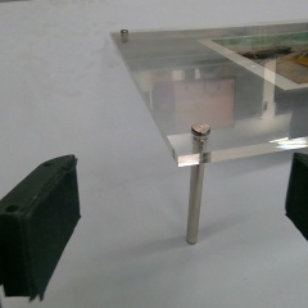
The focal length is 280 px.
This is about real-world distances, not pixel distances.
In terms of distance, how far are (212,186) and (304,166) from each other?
0.095 meters

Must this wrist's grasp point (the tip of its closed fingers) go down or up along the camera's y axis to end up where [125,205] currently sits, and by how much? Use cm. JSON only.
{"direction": "down", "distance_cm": 2.4}

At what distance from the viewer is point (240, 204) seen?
6.75 inches

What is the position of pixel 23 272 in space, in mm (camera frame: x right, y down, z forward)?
(-31, 28, 65)

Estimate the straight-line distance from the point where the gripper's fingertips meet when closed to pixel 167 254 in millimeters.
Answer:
58

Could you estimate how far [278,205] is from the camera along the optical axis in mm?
171

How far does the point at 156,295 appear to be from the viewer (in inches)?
5.31

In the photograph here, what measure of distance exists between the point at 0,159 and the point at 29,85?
8.7cm

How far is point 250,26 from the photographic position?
1.063ft

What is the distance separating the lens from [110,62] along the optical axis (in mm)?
277

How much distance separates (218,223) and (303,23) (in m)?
0.290

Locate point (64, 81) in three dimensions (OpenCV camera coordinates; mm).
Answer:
(-81, -66, 253)

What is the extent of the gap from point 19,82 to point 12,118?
4.9cm

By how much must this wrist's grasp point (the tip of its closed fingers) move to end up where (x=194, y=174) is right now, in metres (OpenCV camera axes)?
(0.010, 0.002, 0.020)

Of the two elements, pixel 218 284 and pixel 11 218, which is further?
pixel 218 284

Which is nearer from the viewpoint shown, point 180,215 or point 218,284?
point 218,284

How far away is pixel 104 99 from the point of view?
237 millimetres

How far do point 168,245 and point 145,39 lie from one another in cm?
21.6

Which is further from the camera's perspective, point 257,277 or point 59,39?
point 59,39

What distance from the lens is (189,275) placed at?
0.465 feet

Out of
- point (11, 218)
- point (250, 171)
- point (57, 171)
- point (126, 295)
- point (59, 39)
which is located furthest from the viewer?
point (59, 39)

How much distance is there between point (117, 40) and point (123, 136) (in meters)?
0.127

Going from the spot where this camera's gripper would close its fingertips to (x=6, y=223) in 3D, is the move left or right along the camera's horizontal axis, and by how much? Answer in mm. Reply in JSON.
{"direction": "left", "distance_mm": 43}

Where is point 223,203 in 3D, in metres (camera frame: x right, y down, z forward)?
(0.043, 0.030, 0.171)

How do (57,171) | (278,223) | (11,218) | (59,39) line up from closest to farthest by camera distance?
1. (11,218)
2. (57,171)
3. (278,223)
4. (59,39)

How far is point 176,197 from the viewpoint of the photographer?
17.4 centimetres

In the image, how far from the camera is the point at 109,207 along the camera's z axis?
16.7 centimetres
